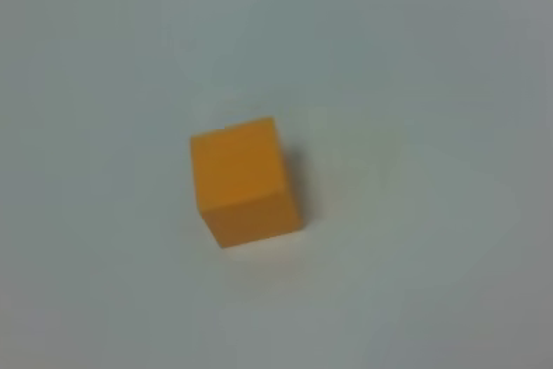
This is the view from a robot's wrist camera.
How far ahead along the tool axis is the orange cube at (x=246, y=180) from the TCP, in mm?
around 190mm

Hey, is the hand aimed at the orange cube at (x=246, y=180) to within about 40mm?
no

